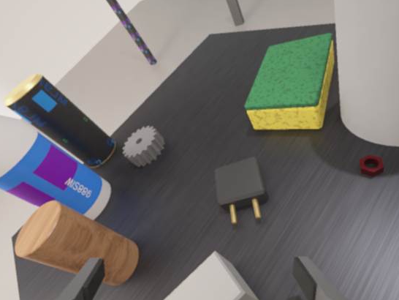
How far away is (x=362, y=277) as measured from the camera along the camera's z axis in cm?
13.4

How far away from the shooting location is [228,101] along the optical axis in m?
0.29

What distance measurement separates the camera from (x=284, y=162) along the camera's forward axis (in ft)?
0.66

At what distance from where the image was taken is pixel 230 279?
0.438ft

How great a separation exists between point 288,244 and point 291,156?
2.98 inches

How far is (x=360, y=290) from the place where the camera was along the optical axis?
131 mm

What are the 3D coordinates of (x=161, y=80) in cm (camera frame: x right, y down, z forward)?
(-34.7, -63.9, 212.9)

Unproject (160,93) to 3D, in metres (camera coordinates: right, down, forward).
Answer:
(-0.066, -0.095, 0.391)

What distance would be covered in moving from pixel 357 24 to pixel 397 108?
6.0cm

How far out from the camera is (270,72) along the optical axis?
0.765 feet

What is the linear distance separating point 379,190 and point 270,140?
92mm

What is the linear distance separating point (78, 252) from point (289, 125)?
20.2cm

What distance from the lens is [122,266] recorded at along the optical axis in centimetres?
19.3

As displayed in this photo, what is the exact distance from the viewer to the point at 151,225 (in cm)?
22.7

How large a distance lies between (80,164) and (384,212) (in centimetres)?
28.0

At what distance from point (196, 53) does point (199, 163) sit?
26.0 cm

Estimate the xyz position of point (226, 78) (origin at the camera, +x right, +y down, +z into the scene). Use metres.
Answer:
(0.039, -0.102, 0.327)

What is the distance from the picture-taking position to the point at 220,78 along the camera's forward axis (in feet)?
1.09
